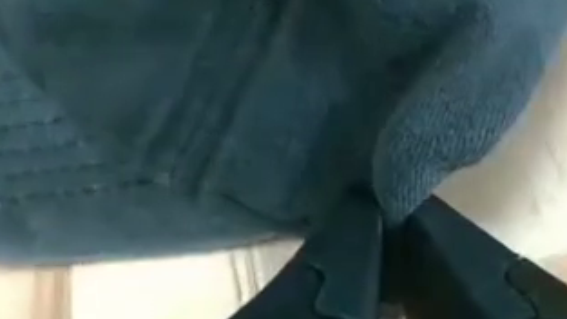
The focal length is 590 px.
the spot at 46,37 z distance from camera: 13.0 cm
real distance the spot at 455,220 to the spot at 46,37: 9.5 cm
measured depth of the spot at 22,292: 14.3 cm
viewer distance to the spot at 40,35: 13.0 cm
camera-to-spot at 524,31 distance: 9.3 cm
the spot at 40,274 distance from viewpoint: 14.2 cm
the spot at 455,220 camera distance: 8.6 cm
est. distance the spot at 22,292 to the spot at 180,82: 6.4 cm
